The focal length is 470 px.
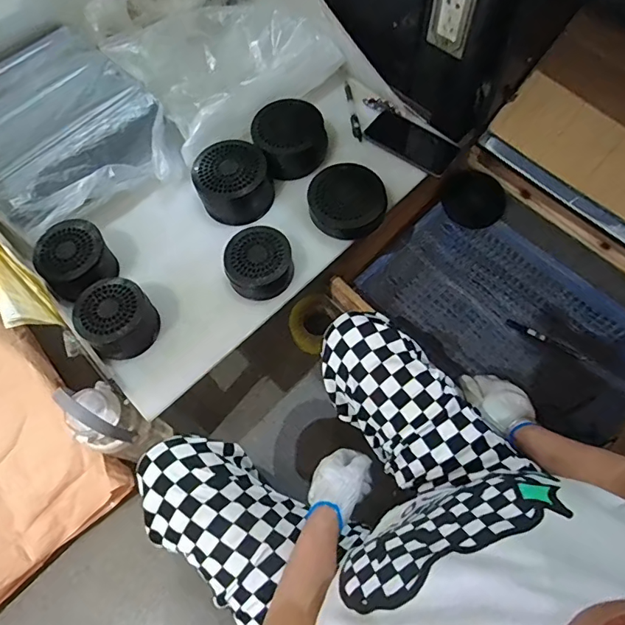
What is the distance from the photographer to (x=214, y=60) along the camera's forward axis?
0.820 meters

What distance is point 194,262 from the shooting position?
30.49 inches

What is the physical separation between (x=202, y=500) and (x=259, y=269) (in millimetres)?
321

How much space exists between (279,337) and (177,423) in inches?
11.57

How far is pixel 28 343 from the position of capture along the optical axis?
1.004m

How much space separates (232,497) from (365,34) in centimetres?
78.6

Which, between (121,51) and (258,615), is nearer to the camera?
(258,615)

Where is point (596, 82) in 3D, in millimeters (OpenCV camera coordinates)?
(499, -404, 829)

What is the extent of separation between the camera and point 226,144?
760 millimetres

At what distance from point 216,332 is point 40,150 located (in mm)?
383

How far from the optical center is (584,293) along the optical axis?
34.68 inches

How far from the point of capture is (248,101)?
823 millimetres

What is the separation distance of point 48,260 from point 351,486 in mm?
530

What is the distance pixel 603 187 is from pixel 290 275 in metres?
0.624

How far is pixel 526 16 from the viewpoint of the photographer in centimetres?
67.3

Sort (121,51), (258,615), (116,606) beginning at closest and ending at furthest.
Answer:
(258,615), (121,51), (116,606)

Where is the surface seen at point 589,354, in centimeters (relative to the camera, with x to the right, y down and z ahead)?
(48.9, 7.5, 83.2)

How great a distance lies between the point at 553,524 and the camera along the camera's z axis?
27.9cm

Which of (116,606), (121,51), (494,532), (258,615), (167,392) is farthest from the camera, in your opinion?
(116,606)

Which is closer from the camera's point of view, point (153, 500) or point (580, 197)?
point (153, 500)

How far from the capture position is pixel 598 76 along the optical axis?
81.4cm

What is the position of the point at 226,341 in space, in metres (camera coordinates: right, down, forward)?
(-0.130, 0.044, 0.717)

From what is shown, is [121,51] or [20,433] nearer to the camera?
[121,51]
